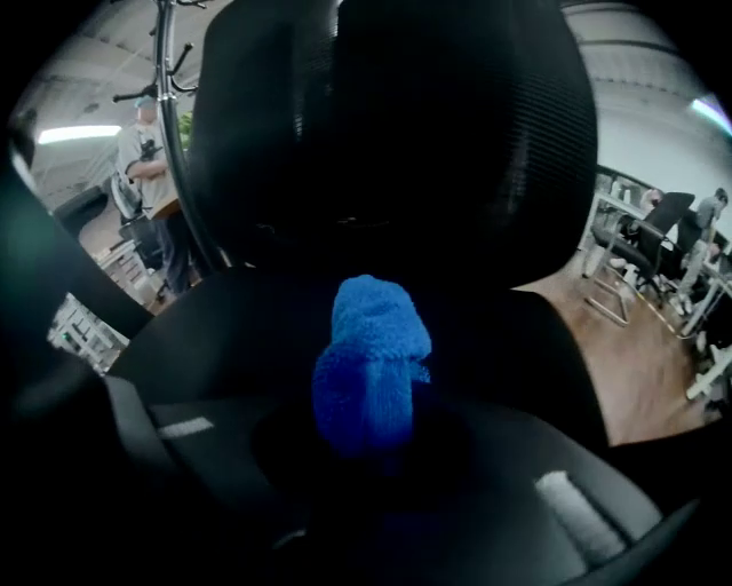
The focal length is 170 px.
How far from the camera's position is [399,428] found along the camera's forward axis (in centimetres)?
6.1

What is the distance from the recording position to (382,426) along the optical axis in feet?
0.20

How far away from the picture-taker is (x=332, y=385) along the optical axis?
6.7 cm

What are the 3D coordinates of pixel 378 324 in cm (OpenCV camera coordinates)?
(0.4, 1.5, 7.6)

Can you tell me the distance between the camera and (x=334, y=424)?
62mm

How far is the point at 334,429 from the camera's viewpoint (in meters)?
0.06

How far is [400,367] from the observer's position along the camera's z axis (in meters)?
0.07

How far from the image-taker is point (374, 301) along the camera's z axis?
86 millimetres

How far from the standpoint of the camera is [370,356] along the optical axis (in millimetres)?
67

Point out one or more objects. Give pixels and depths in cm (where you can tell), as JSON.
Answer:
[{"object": "person", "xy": [143, 161]}, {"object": "cloth", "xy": [372, 361], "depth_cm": 6.7}]

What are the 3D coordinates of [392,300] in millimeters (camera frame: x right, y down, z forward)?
(12, 5, 86)
